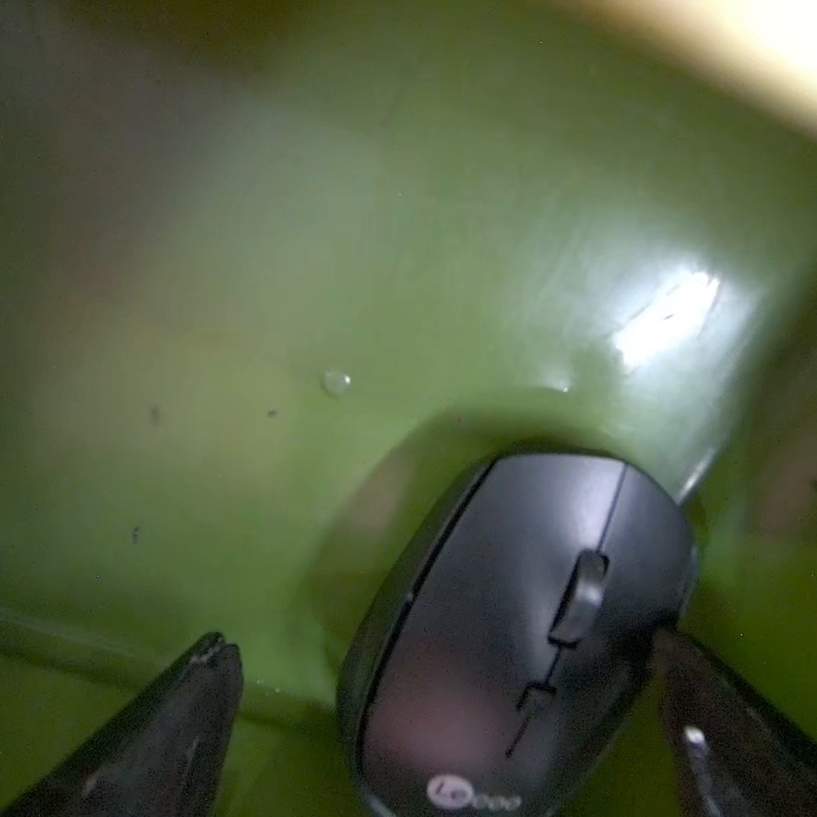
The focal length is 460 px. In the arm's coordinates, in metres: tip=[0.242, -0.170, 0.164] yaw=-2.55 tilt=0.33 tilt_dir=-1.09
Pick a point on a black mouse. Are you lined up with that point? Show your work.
Black mouse: at (522, 621)
Going straight down, the gripper lands at: (441, 659)
Gap right in the image: about 0.016 m
Gap up in the image: about 0.010 m
Image right, in the arm's axes = (cos(yaw), sin(yaw)) = (cos(-2.55), sin(-2.55)) = (-0.830, -0.558)
Image up, in the arm's axes = (-sin(yaw), cos(yaw)) = (0.558, -0.830)
Move = gap right * image right + gap up * image up = 0.016 * (-0.830, -0.558) + 0.010 * (0.558, -0.830) = (-0.008, -0.017) m
Goal = tip + move = (0.242, -0.170) + (-0.008, -0.017) = (0.234, -0.187) m
Distance to move = sqrt((-0.008)^2 + (-0.017)^2) = 0.019 m
Lined up (within 0.02 m)? 0.019 < 0.02, so yes
